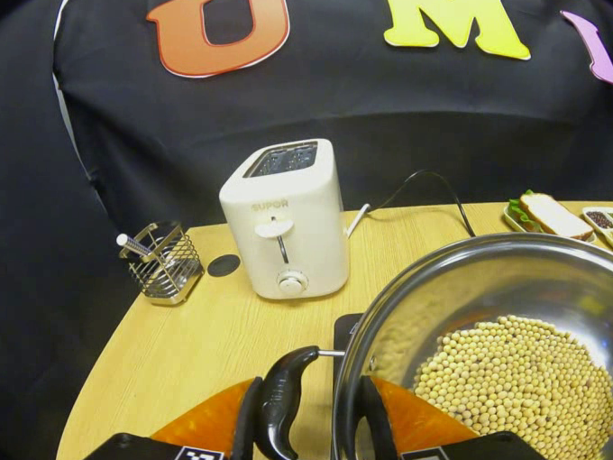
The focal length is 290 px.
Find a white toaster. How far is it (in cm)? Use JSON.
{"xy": [282, 207], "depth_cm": 25.5}
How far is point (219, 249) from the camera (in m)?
0.456
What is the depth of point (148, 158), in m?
0.491
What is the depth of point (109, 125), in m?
0.425
